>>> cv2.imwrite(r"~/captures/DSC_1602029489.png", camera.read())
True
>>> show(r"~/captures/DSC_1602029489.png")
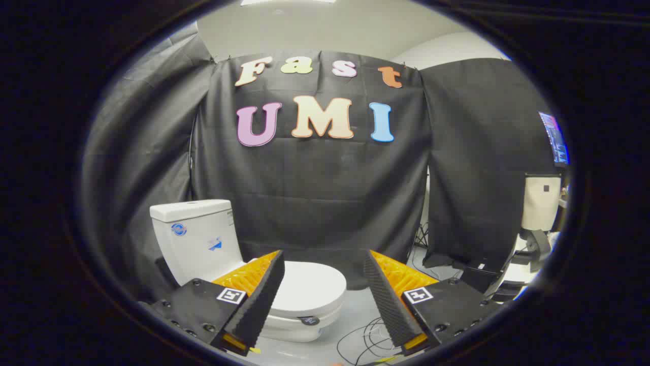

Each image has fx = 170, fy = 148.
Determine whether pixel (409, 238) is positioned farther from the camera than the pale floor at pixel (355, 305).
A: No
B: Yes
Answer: B
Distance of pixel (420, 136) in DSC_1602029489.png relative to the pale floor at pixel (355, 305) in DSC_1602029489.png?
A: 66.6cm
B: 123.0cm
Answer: B
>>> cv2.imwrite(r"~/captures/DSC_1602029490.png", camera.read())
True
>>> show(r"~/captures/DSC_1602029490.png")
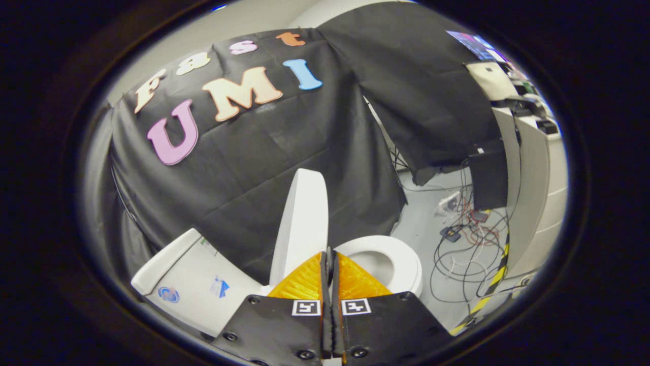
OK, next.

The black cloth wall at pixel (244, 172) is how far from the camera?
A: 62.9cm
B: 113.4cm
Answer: A
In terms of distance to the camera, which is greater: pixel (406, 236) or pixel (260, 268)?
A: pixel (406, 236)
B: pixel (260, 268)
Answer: A
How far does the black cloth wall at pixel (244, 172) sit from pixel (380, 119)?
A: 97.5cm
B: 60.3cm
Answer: A
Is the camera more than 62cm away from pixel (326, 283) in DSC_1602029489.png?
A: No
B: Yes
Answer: A
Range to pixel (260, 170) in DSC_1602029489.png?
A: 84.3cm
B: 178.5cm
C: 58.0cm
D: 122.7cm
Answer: A
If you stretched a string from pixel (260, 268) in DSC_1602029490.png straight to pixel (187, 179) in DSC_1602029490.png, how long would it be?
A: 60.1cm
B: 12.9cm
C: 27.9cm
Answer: A
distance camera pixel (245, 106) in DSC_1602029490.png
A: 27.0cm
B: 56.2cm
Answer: B
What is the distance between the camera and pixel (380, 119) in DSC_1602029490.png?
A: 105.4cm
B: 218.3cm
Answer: A
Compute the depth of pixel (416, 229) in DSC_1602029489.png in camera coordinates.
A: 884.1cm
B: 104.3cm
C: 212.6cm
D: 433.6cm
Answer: B
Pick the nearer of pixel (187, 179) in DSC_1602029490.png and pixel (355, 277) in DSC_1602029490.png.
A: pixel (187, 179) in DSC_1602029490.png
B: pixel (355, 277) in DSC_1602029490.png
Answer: B
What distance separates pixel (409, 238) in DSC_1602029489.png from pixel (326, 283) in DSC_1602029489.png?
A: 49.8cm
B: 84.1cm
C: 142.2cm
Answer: B
